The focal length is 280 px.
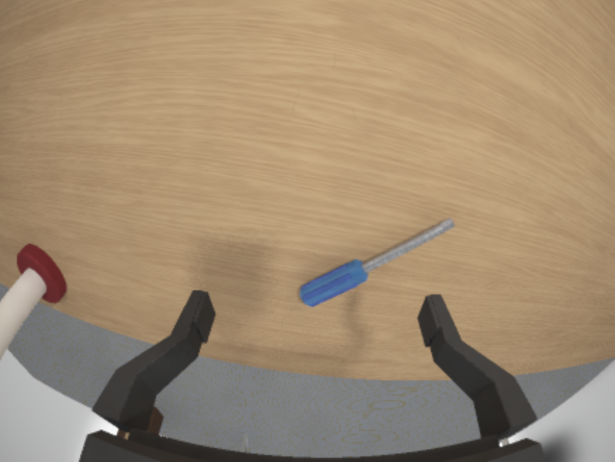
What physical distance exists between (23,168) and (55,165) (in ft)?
0.211

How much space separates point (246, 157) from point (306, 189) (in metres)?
0.047

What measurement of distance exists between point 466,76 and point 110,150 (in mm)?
266

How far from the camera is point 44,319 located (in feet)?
5.294

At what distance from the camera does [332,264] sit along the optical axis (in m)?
0.235

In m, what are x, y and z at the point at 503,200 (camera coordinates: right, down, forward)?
(0.160, -0.027, 0.193)

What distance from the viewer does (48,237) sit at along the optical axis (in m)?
0.235

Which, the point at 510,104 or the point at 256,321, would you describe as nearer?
the point at 510,104

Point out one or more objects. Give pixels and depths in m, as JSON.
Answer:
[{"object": "screwdriver", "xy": [359, 271], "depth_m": 0.215}]

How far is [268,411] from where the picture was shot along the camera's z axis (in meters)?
2.030

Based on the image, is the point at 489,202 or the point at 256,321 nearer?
the point at 489,202

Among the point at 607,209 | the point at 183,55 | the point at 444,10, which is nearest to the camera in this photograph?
the point at 444,10

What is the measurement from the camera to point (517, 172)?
17.9cm

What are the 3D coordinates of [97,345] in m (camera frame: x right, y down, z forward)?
(-1.680, 0.880, 1.691)

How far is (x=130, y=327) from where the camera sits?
31.0 cm

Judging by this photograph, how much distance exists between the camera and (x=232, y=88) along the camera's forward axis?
162mm

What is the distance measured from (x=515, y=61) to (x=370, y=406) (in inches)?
92.41

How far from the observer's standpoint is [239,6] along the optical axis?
132mm
